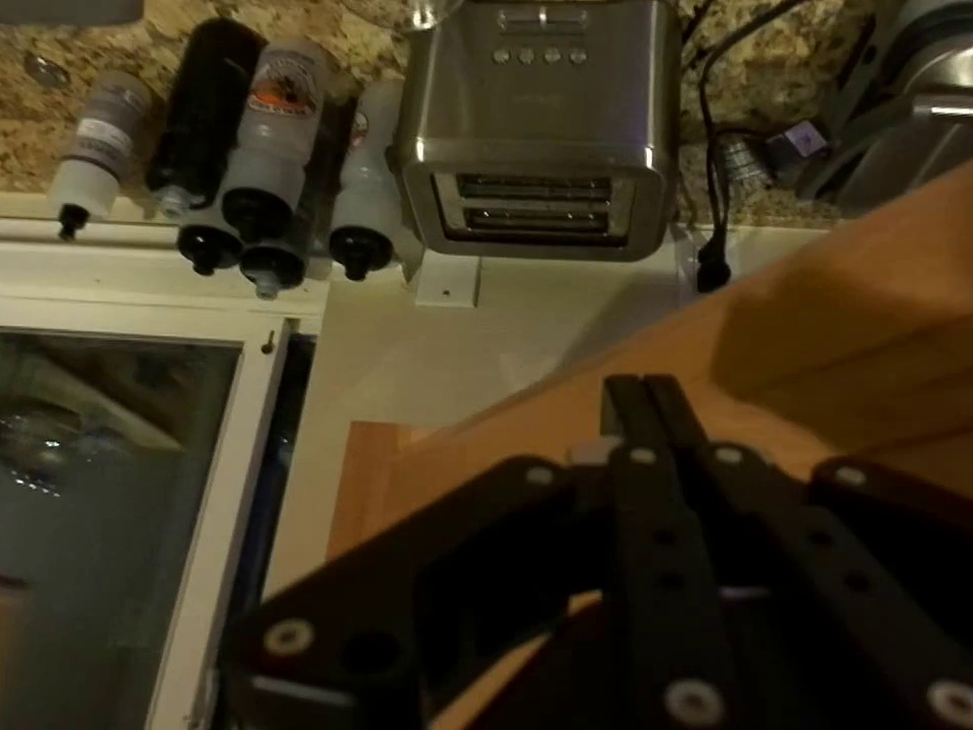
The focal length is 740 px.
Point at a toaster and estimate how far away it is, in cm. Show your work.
Pixel: (535, 135)
Opposite edges: (398, 124), (677, 131)
Apparent size = sqrt((677 - 398)**2 + (131 - 124)**2) = 279 px
Actual size ~ 25.4 cm
Depth = focal length * actual size / apparent size = 740 * 25.4 / 279 = 67.4 cm
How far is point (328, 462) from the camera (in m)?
0.794
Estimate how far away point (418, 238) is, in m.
0.852
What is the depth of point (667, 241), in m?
0.879
